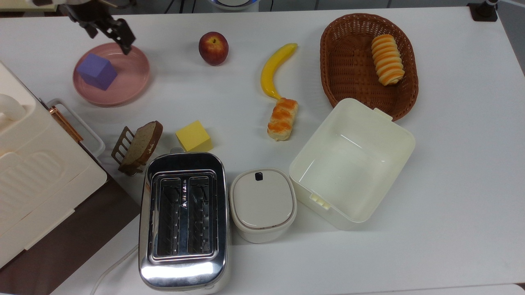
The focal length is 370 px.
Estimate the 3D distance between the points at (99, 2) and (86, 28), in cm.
13.9
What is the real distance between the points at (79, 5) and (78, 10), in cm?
1.4
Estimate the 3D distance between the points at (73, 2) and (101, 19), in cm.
7.3
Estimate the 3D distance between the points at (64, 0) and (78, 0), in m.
0.022
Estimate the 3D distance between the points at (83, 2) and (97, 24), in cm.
7.0
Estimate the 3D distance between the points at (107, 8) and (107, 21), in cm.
2.5
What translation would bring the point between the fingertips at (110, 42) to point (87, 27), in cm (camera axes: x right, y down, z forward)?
-3.9, -2.6, -2.5
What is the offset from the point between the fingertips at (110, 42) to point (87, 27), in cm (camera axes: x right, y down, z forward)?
-4.0, -2.5, -2.6
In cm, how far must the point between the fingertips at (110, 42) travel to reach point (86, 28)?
5.5
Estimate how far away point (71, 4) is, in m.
0.655
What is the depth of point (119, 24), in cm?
71.1
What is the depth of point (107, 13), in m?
0.708
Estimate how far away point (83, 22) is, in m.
0.747
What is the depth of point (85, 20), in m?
0.690
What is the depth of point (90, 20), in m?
0.693
